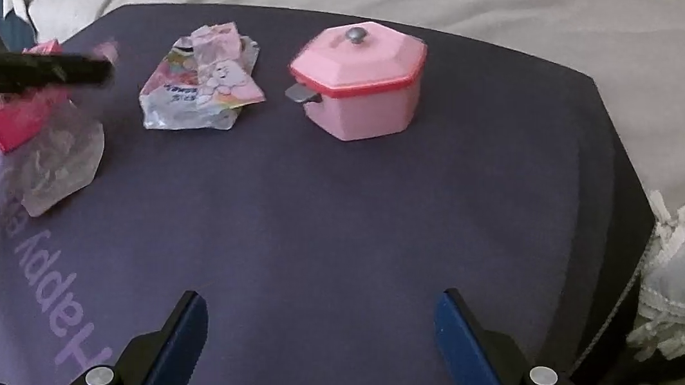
Looking at this photo, what's the depth of the small pink hexagonal box (millimeters)?

Looks like 178 millimeters.

Before I do anything, I need to know how wide the small pink hexagonal box is. In millimeters, please.

roughly 65 millimeters

